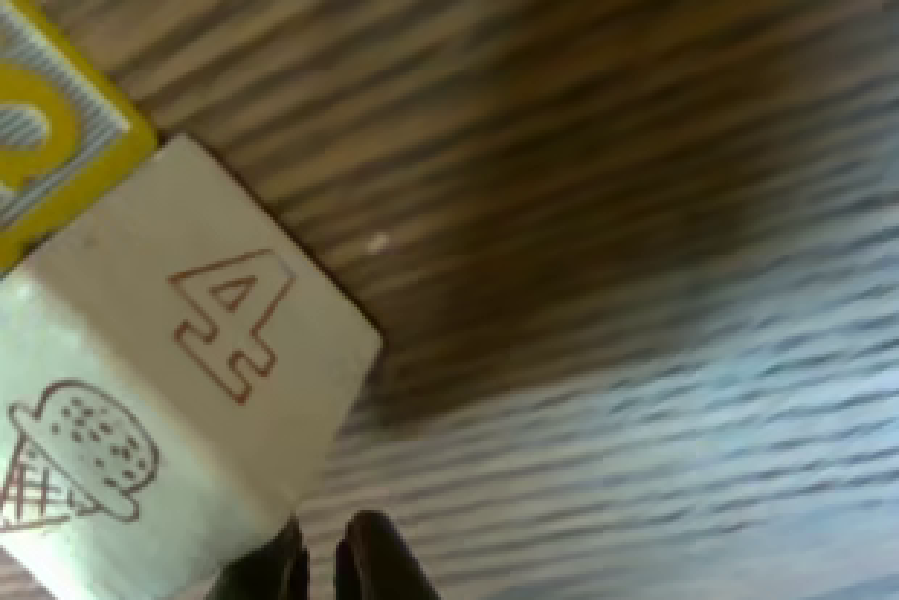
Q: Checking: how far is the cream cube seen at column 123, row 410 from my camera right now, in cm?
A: The range from the camera to the cream cube seen at column 123, row 410 is 7.9 cm.
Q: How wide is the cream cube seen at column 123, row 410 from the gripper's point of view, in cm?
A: Side to side, the width of the cream cube seen at column 123, row 410 is about 4.0 cm.
